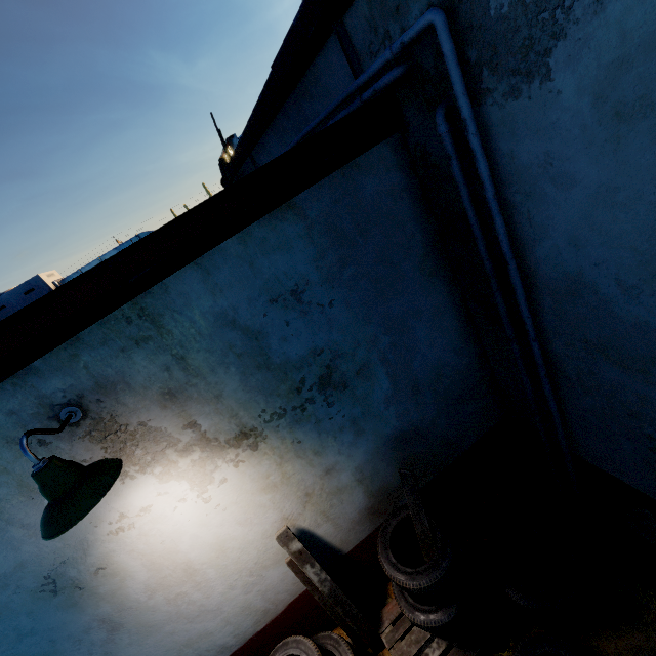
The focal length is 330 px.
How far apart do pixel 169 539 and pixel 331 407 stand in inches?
64.9

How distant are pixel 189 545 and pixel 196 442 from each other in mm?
953

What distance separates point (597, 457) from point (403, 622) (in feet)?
8.01

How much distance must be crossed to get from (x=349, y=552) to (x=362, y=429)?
1.43 meters

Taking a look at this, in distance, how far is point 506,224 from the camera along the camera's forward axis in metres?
2.17

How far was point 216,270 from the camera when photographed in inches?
87.8

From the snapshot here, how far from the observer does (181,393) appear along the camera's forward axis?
2355 millimetres

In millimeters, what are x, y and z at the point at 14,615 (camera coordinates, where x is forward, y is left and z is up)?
(2326, 2221, -2039)

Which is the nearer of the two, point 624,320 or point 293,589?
point 624,320

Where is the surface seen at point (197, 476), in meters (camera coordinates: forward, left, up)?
(2.56, 1.02, -1.16)

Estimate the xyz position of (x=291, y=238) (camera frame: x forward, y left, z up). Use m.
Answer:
(2.36, 0.26, 0.65)

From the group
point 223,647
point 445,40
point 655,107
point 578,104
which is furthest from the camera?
point 223,647

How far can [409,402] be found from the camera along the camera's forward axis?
125 inches

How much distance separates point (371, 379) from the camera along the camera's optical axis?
2.93 metres

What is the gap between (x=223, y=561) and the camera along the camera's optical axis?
285 centimetres

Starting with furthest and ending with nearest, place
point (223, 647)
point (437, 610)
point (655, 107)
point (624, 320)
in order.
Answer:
point (223, 647) → point (437, 610) → point (624, 320) → point (655, 107)

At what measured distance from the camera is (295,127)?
3877 millimetres

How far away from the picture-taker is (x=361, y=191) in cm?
246

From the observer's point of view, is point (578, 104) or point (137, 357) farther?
point (137, 357)

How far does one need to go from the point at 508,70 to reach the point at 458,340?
7.04ft

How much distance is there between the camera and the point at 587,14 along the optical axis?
1251 millimetres

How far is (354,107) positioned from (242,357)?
210 cm

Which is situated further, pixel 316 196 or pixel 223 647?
pixel 223 647
